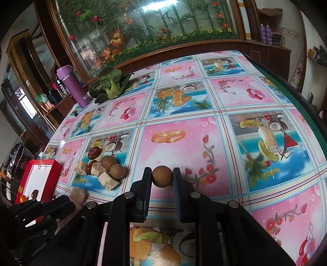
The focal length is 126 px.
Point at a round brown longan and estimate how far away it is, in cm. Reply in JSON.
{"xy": [162, 176], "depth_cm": 11.0}
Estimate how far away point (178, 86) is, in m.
0.305
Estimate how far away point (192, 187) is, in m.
0.091
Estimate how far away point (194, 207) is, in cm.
7.2
